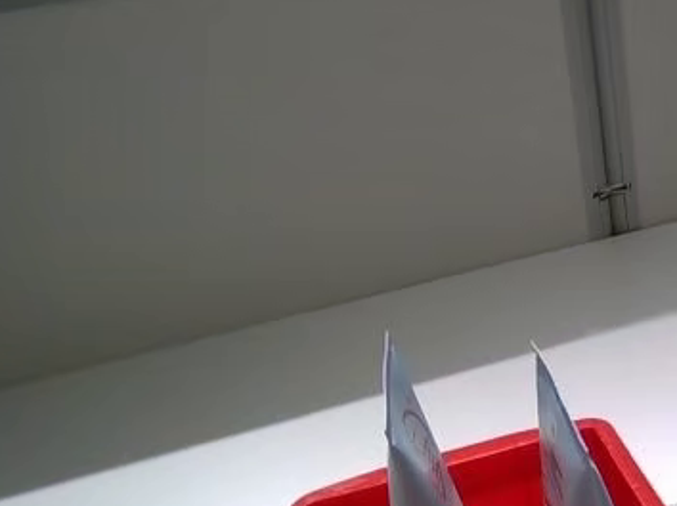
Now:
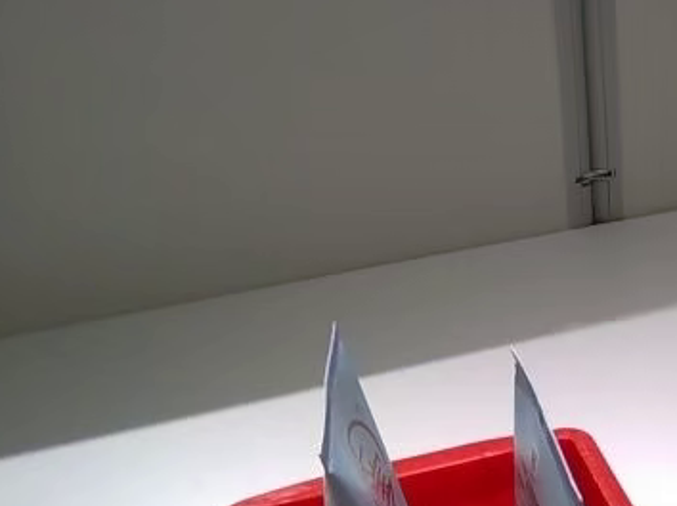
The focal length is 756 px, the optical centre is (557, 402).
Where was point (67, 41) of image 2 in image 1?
[128, 99]
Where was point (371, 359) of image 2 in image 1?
[419, 368]
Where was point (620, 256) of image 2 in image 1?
[638, 264]
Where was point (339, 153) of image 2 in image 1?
[372, 183]
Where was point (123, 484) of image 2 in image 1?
[198, 491]
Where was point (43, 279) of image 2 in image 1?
[111, 314]
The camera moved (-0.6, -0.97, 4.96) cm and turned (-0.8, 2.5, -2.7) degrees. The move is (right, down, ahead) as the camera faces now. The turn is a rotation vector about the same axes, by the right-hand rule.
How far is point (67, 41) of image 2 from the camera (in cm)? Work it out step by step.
Same point in image 1: (128, 99)
Lens distortion: small
Corrected for the turn = (128, 99) rotated by (0.8, -2.5, 2.7) degrees = (96, 57)
Parallax in x = 96 - 67 = 29 px
Pixels from centre = 96 - 557 = -461 px
Depth = (focal length * move right - pixels from centre * move ahead) / parallax = (756 * (-0.6) - (-461) * 4.96) / 29 = (-453.6 - (-2286.56)) / 29 = 1832.96 / 29 = 63.2 cm
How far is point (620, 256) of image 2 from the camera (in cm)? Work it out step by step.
Same point in image 1: (638, 264)
Lens distortion: small
Corrected for the turn = (638, 264) rotated by (0.8, -2.5, 2.7) degrees = (612, 257)
Parallax in x = 612 - 620 = -8 px, too small to triangulate
Estimated depth ~ 78.1 cm
